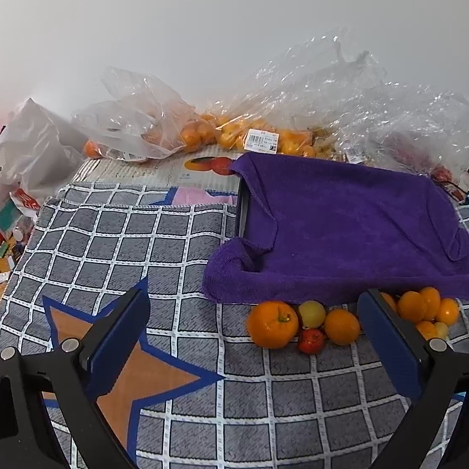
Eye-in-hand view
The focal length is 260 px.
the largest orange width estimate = 4.4 centimetres.
